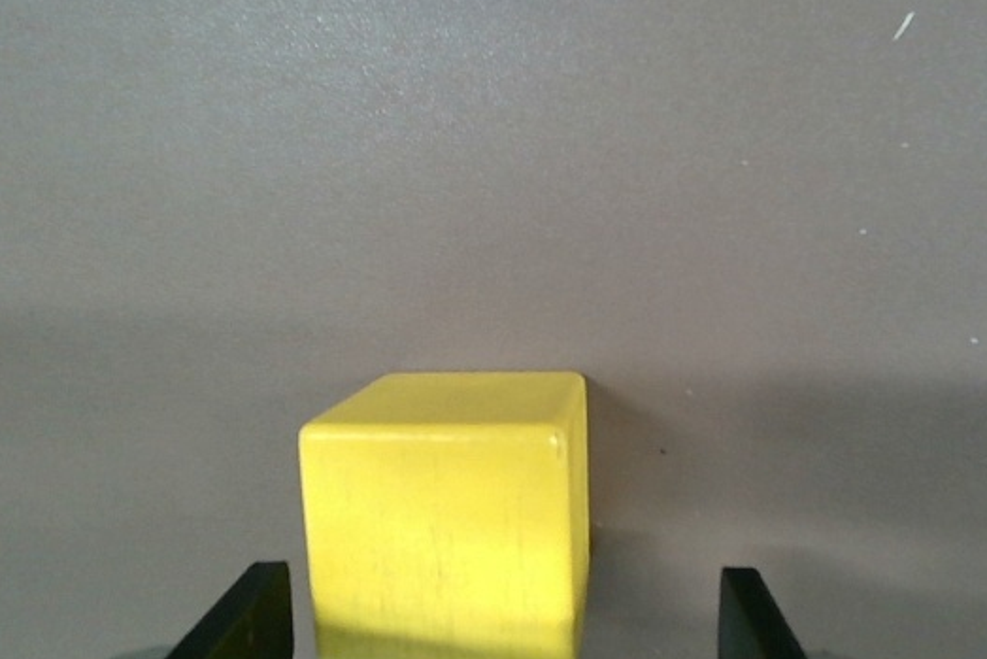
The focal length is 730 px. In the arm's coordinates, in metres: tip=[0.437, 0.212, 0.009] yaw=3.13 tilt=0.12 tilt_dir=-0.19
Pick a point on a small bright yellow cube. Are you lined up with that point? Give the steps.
Small bright yellow cube: pixel (440, 478)
Going straight down, the gripper lands at: (513, 586)
Error right in the image ≈ -0.007 m
Error up in the image ≈ 0.035 m
Image right, in the arm's axes = (cos(yaw), sin(yaw)) = (cos(3.13), sin(3.13)) = (-1.000, 0.012)
Image up, in the arm's axes = (-sin(yaw), cos(yaw)) = (-0.012, -1.000)
Move = error right · image right + error up · image up = -0.007 · (-1.000, 0.012) + 0.035 · (-0.012, -1.000) = (0.007, -0.035) m
Target = tip + move = (0.437, 0.212) + (0.007, -0.035) = (0.444, 0.177) m
Distance to move = √(0.007² + (-0.035)²) = 0.036 m
Lined up (within 0.02 m)? 0.036 ≥ 0.02, so no
